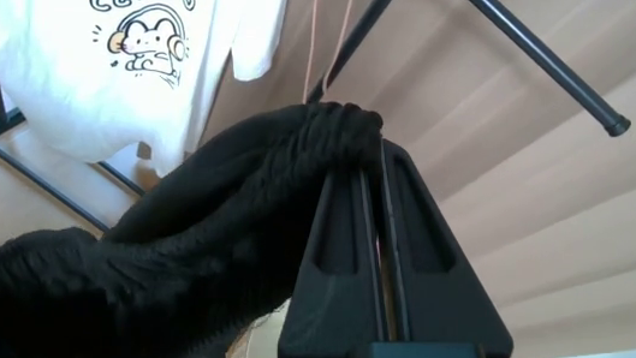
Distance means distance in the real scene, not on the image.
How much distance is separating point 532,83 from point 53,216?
130.6 centimetres

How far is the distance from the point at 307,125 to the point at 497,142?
27.34 inches

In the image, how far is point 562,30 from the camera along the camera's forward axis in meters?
0.554

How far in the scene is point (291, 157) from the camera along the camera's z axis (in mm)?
116

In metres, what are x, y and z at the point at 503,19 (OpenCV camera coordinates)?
(0.195, -0.167, 0.397)

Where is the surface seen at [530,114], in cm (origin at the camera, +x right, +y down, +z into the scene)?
(37.1, -11.2, 65.9)

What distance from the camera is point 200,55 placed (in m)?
0.736

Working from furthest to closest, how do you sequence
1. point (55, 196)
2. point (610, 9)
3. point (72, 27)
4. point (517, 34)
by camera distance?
1. point (55, 196)
2. point (72, 27)
3. point (610, 9)
4. point (517, 34)

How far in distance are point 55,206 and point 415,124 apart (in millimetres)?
1095

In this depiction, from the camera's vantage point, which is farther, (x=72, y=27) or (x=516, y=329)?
(x=516, y=329)

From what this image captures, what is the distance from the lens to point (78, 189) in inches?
50.15

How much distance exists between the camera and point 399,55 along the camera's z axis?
0.737 metres

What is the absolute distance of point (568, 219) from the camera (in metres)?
0.762

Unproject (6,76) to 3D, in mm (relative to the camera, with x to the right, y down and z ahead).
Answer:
(-503, -167, 660)

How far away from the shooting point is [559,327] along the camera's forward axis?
101.4cm

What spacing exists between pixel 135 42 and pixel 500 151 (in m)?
0.712

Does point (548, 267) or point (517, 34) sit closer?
point (517, 34)

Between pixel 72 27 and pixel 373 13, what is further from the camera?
pixel 72 27

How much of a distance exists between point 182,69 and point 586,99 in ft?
2.189

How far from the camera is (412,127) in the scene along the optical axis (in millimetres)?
802

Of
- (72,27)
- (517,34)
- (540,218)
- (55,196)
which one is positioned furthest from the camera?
(55,196)

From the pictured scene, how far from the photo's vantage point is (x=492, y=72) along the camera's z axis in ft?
2.110

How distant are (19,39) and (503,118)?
2.654 feet
